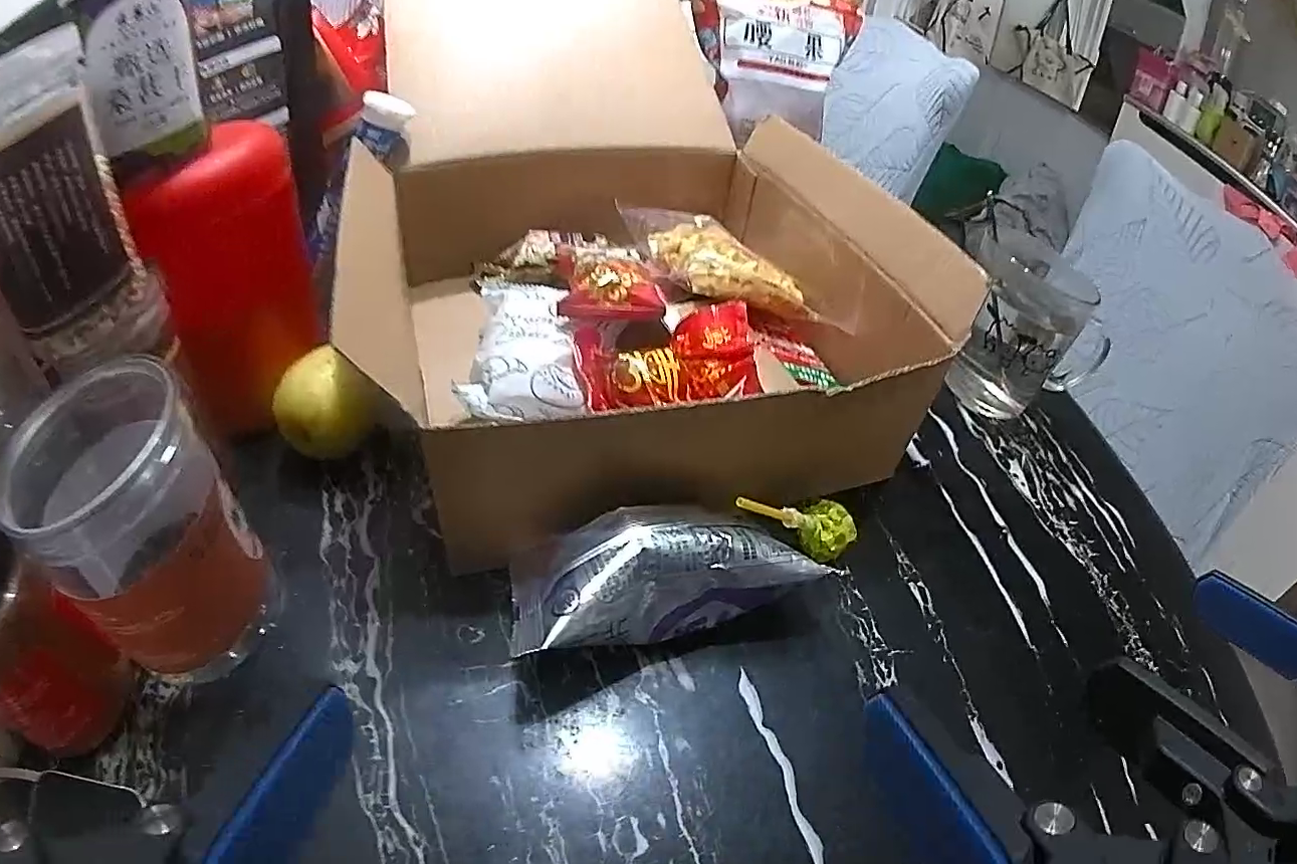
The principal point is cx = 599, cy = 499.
Q1. Where would the silver snack pouch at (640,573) be in the camera's coordinate system (x forward, y left, z up)? Give x, y, z in mm.
A1. (211, -13, -23)

Q2. Measured from the camera, what are the coordinates of the red canister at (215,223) along x forward, y left, z up? Please use mm.
A2. (205, 165, 121)

